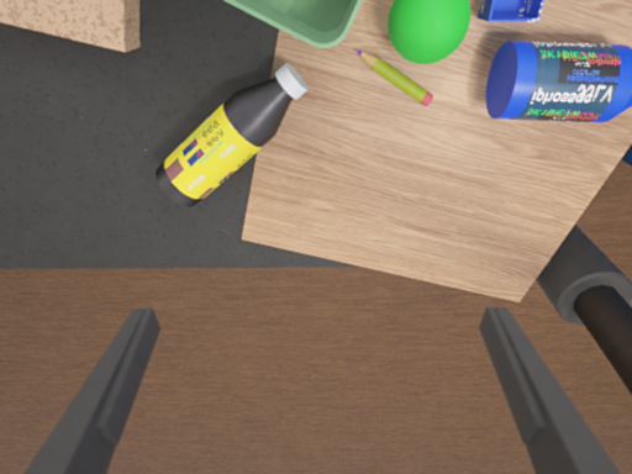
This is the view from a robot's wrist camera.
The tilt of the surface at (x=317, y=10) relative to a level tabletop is 0 deg.
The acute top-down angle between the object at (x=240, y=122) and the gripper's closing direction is 40 deg.
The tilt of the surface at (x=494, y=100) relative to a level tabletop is 90 deg.
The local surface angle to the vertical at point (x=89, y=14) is 90 deg.
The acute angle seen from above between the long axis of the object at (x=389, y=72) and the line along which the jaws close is 32 deg.
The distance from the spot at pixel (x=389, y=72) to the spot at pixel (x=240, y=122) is 5.8 in.
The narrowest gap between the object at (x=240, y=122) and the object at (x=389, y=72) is 2.2 in.
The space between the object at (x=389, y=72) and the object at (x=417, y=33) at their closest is 0.8 in.
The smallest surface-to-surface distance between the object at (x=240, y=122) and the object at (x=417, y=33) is 3.3 in.
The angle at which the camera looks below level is 57 deg.
